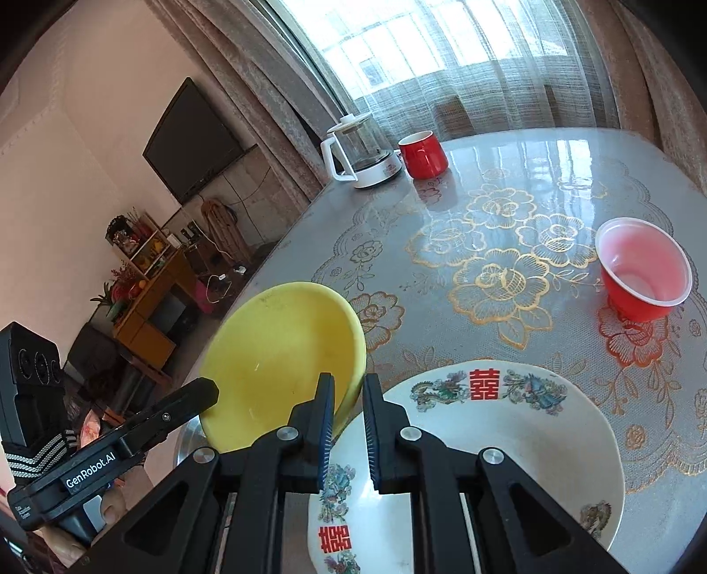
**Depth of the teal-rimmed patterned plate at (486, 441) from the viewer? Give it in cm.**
14.9 cm

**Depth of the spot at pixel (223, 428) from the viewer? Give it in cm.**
14.4 cm

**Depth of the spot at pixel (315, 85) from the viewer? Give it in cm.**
76.8 cm

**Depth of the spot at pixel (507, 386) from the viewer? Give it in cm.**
14.6 cm

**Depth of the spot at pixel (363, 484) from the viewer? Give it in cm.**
15.9 cm

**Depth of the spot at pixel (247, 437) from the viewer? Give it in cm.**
14.5 cm

